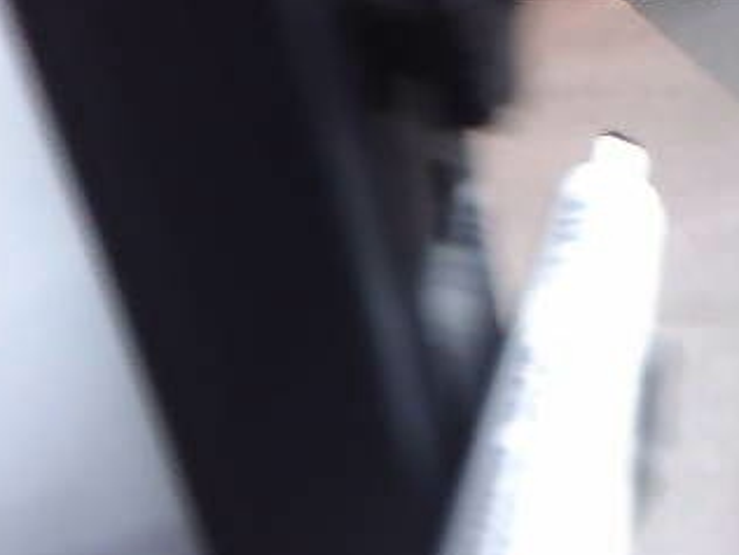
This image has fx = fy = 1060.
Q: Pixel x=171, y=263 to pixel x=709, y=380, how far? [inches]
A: 56
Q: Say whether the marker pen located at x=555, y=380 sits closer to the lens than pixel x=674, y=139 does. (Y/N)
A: Y
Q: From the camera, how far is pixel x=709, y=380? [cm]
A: 143
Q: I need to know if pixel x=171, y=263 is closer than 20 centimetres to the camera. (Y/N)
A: Y
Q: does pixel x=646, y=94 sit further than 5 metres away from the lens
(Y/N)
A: N
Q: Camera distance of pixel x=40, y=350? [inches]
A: 6
